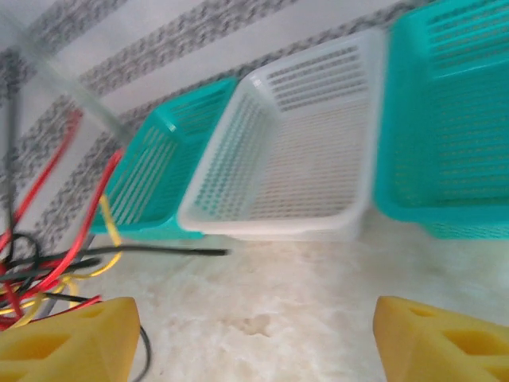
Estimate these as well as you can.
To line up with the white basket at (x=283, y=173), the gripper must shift right.
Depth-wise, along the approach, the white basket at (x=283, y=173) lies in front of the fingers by 42 cm.
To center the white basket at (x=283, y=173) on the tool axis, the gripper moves 5 cm right and 12 cm down.
